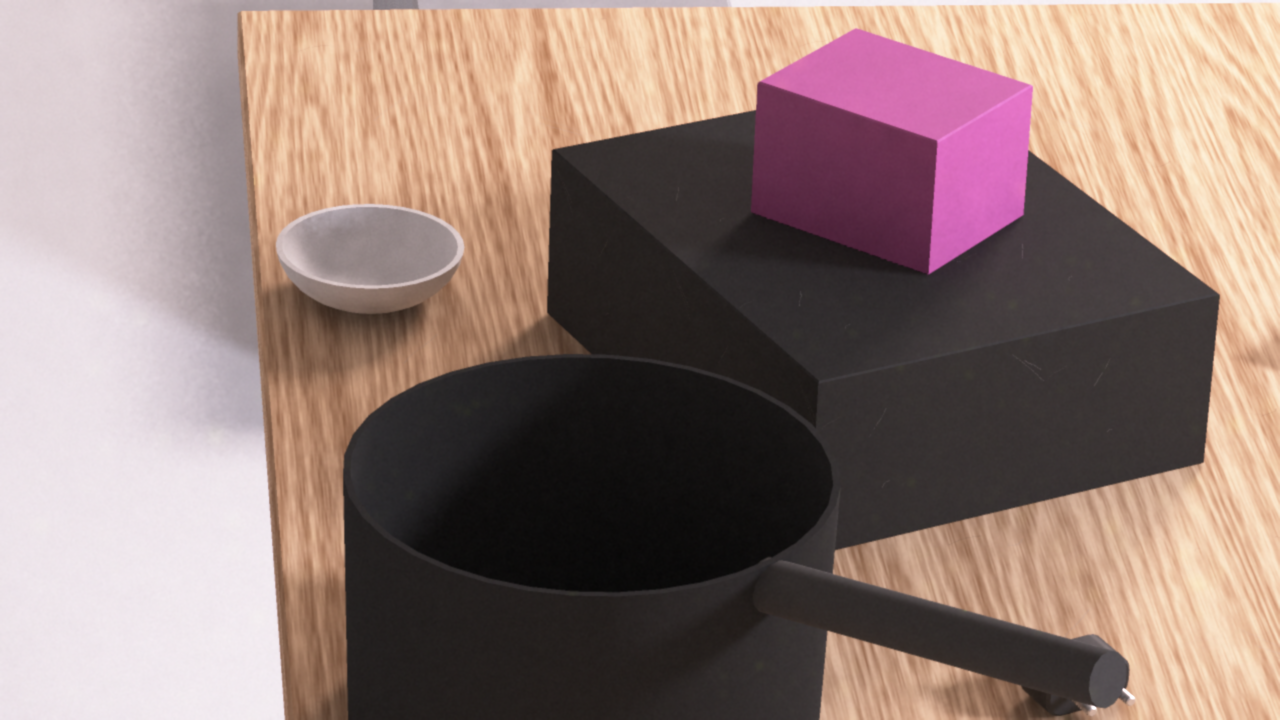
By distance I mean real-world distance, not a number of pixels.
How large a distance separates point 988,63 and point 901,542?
0.514 m

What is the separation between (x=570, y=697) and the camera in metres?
2.012

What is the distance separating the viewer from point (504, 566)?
2.200 metres

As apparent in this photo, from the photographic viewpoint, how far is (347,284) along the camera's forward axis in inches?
94.94

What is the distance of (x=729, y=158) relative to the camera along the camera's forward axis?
7.888 feet

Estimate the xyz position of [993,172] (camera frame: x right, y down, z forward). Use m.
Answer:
(0.159, -0.084, 2.325)

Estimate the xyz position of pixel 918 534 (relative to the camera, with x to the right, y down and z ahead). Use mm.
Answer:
(122, 77, 2274)

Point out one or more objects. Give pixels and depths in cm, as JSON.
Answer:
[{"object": "pot", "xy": [624, 520], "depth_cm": 219.6}]

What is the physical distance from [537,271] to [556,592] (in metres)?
0.513

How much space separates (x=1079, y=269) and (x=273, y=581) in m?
1.636

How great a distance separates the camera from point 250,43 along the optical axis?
2709 millimetres

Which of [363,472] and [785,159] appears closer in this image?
[363,472]

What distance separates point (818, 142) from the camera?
7.593 ft

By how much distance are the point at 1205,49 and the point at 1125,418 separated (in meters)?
0.486

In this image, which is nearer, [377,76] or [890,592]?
[890,592]

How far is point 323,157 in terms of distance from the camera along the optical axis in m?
2.590

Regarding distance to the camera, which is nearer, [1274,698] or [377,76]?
[1274,698]

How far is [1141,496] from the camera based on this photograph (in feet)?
7.582
